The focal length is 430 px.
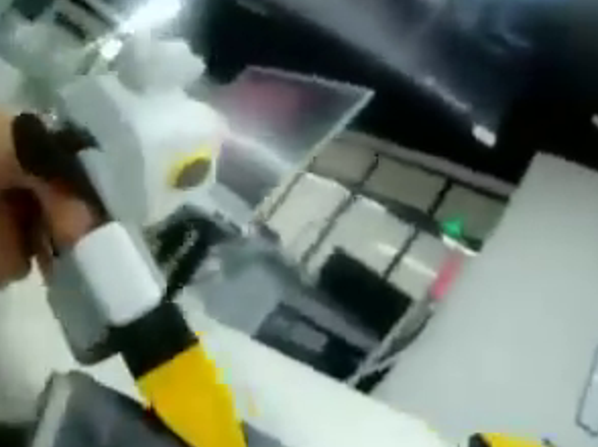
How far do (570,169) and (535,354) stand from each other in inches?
52.01

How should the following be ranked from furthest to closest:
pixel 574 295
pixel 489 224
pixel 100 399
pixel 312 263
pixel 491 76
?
pixel 312 263 > pixel 489 224 > pixel 574 295 > pixel 491 76 > pixel 100 399

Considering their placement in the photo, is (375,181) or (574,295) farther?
(375,181)

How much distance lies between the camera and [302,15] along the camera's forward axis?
620 millimetres

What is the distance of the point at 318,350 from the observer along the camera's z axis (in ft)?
8.493

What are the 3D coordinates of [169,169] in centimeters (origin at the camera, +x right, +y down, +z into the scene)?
(-5.7, -2.4, 18.6)

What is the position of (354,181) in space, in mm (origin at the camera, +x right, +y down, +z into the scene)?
(639, -467, 4848)

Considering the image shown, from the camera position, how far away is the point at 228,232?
499 millimetres

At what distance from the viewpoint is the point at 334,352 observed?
268.4cm

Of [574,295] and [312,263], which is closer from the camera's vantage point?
[574,295]

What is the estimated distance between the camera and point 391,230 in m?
4.249

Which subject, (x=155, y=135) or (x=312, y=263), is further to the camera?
(x=312, y=263)

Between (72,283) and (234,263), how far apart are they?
2343mm

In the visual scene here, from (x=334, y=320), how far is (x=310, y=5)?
7.074 ft

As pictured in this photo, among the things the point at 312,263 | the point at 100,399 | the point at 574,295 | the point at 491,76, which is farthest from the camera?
the point at 312,263

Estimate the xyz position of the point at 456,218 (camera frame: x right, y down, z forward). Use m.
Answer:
(1.484, -0.056, 3.861)

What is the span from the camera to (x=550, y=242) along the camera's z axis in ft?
8.503

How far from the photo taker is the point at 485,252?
2.796 meters

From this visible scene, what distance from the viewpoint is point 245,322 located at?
226.2 cm

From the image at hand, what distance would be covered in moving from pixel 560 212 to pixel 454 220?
1.290 metres

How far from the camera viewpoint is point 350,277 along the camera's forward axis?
3867mm

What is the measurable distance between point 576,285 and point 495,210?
1342 mm

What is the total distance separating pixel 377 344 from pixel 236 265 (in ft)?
3.647
